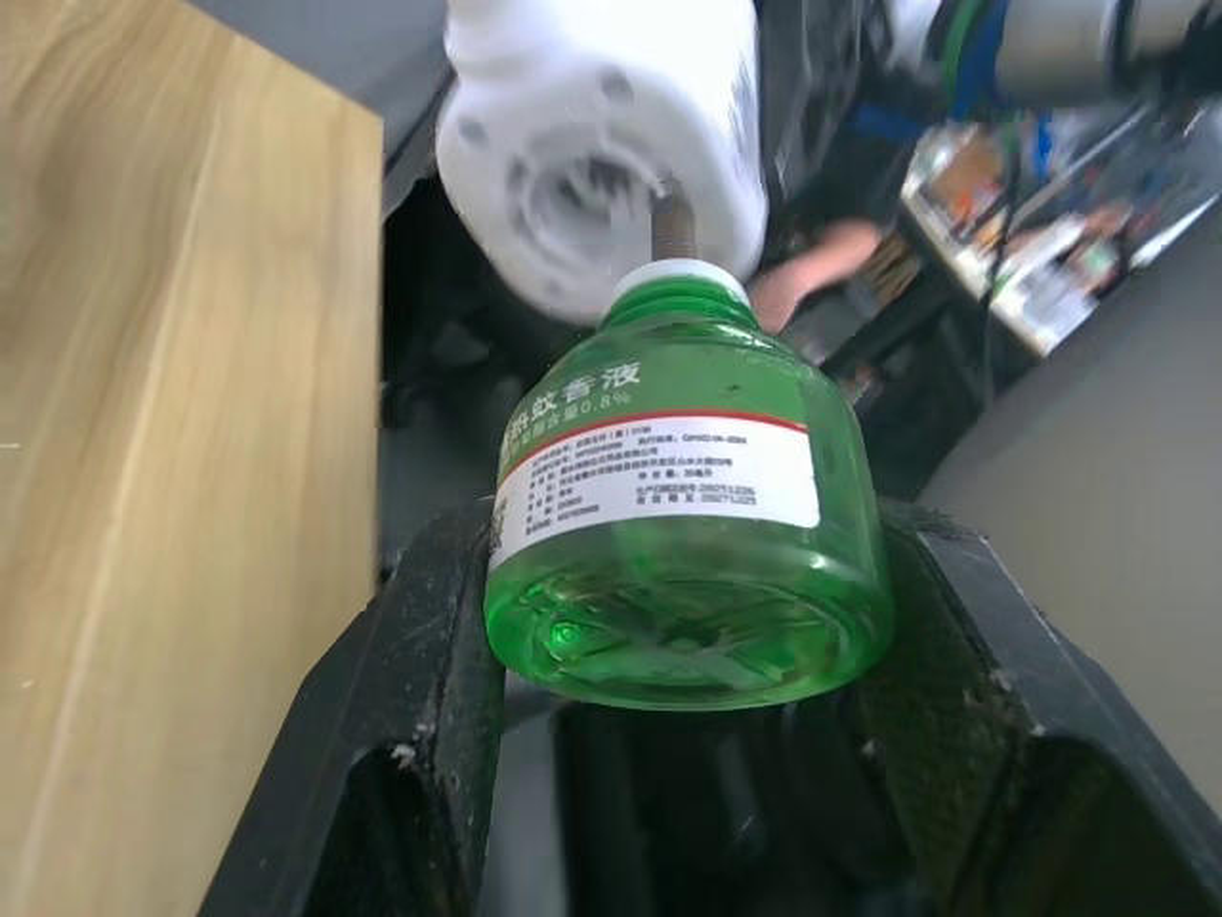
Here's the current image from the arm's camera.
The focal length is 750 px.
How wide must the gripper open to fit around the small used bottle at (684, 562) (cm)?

3.8 cm

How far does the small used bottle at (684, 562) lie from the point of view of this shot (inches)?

2.5 in

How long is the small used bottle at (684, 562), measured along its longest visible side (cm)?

5.4 cm

